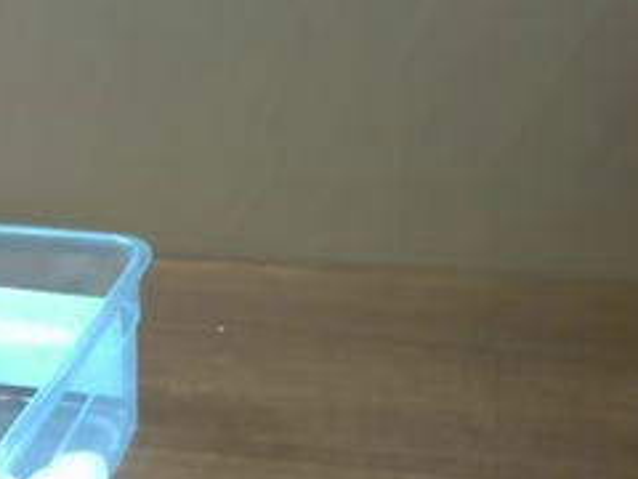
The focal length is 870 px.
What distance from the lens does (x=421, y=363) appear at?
20.25 inches

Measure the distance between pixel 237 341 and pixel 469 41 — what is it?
0.807ft

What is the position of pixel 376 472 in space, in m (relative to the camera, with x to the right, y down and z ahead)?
(0.027, 0.113, 0.416)

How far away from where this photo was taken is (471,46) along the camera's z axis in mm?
574

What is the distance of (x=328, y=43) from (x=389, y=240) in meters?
0.148

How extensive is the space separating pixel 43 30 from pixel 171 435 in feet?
0.985

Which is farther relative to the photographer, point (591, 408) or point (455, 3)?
point (455, 3)

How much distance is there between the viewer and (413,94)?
589 mm

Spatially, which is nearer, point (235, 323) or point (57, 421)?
point (57, 421)

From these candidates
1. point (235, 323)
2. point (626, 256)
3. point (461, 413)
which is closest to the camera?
point (461, 413)

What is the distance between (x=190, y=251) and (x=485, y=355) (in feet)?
0.774

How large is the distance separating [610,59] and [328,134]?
190mm

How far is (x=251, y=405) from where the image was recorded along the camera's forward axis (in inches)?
18.21

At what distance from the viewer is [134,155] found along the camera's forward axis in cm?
61.3

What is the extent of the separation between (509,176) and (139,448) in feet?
1.070

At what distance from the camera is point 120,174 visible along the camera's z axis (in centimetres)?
61.9

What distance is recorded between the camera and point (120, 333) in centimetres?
39.1

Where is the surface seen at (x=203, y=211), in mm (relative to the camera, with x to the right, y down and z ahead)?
(-85, -20, 629)

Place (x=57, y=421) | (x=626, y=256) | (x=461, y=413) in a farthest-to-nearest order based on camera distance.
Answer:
(x=626, y=256) > (x=461, y=413) > (x=57, y=421)

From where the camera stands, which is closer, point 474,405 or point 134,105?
point 474,405

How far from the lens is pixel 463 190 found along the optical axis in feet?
2.020

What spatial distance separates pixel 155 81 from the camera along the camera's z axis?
591 mm

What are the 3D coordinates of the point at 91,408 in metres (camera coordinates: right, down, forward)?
(-0.104, 0.078, 0.388)
